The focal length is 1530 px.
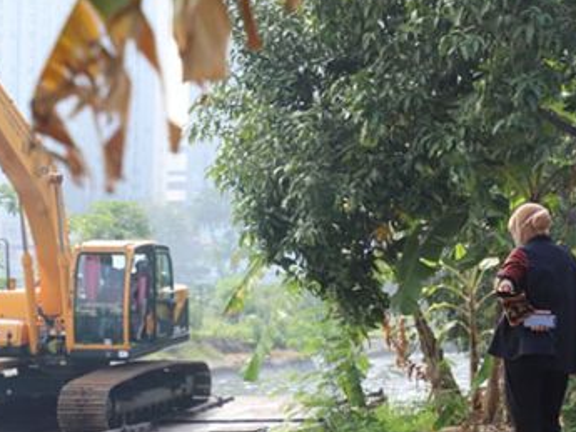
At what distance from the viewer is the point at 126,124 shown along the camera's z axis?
1742 mm

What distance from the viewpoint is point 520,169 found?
35.9ft

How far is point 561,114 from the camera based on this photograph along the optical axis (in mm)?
11655

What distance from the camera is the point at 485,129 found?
398 inches

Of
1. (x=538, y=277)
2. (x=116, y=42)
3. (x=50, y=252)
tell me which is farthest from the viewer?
(x=50, y=252)

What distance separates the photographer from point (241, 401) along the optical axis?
21.9 m

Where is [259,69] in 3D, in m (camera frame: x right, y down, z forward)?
(-0.22, -1.12, 11.77)

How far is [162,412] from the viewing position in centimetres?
2120

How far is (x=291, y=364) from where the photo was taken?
154 ft

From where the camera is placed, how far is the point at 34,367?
21.0 meters

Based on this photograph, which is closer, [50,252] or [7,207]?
[50,252]

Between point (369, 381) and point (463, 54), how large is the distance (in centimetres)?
463

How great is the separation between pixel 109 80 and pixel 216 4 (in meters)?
0.18

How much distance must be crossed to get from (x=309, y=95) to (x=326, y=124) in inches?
27.7

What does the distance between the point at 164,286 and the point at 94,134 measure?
65.1 feet

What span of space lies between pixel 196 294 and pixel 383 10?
55505 mm

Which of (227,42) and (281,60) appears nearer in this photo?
(227,42)

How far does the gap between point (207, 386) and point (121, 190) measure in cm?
2177

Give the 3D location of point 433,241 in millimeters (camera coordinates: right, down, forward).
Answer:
(1069, 184, 11275)

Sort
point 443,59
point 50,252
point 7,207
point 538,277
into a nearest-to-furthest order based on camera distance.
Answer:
point 538,277 → point 443,59 → point 50,252 → point 7,207

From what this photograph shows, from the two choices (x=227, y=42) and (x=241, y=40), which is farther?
(x=241, y=40)

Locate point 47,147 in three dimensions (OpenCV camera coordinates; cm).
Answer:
(-27, -8, 174)

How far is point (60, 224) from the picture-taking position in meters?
19.7
